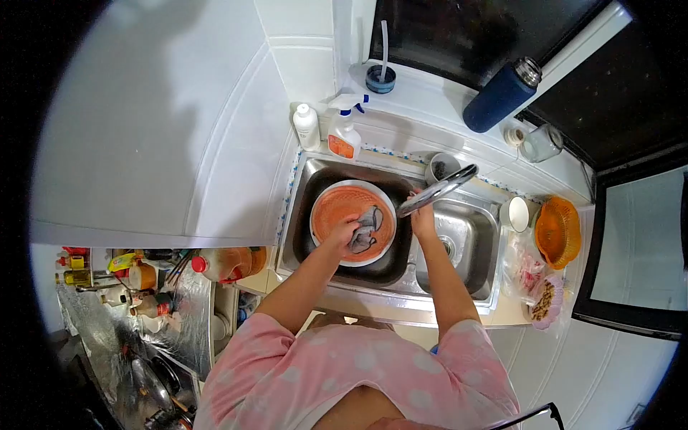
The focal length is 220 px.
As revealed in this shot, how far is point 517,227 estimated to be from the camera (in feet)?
2.23

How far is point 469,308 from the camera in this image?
0.40 m

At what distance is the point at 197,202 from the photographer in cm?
25.1

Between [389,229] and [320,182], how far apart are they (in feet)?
0.95

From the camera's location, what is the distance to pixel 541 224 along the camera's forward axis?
0.68 meters

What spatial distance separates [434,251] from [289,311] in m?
0.35

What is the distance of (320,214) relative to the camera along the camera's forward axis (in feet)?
2.49

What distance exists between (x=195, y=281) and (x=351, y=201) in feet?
2.17

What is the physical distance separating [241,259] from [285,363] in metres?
0.32

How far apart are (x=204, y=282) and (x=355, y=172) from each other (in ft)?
2.21

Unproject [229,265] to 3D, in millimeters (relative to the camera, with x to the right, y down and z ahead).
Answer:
(-322, 103, 447)

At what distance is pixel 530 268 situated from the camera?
0.66 meters

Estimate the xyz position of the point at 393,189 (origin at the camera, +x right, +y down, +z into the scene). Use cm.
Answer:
(10.5, -11.8, 77.6)

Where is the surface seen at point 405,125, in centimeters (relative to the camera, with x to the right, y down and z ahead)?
(10.9, -25.8, 53.9)

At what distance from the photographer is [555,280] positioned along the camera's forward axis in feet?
2.14

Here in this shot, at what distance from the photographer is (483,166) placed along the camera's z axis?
25.87 inches

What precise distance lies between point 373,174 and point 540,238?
721 millimetres

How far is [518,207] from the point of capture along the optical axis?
0.67m
